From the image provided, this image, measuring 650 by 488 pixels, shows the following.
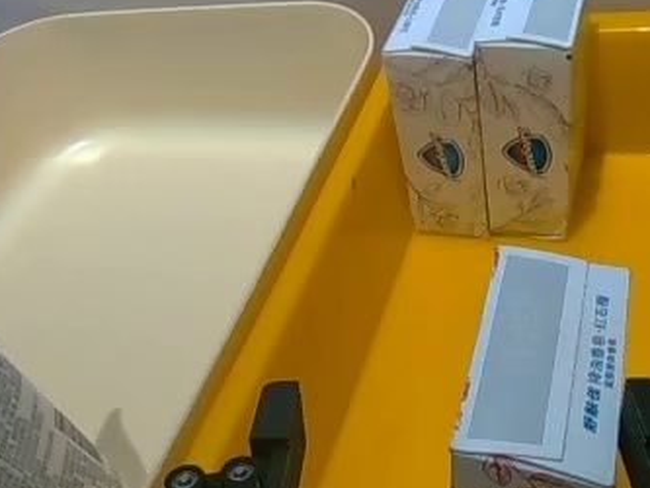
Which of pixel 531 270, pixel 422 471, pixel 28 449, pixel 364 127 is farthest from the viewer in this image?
pixel 364 127

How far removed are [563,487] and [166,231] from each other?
29.3 cm

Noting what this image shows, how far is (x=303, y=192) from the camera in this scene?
0.280 metres

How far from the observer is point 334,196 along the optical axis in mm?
286

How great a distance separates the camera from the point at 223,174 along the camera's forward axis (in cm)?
43.2

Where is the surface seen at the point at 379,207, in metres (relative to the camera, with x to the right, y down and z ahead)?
(0.023, -0.015, 0.316)

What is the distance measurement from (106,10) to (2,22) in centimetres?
7.6

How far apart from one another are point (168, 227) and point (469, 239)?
16.3cm

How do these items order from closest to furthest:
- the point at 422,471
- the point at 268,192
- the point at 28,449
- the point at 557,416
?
1. the point at 557,416
2. the point at 28,449
3. the point at 422,471
4. the point at 268,192

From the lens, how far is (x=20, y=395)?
235 mm

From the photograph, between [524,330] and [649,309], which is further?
[649,309]

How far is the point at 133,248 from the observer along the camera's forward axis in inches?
16.21

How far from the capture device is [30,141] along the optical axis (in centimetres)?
47.6

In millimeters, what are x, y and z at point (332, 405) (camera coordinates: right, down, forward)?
(3, 60, 286)

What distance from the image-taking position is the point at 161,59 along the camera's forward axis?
17.12 inches

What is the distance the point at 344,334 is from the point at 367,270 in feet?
0.103

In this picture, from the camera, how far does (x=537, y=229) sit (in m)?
0.326

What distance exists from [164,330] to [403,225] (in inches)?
4.73

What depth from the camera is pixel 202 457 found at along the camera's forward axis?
0.219 metres

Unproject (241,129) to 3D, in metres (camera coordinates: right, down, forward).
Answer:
(-0.046, -0.064, 0.443)

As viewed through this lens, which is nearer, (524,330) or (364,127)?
(524,330)

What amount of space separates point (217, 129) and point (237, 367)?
0.238 meters
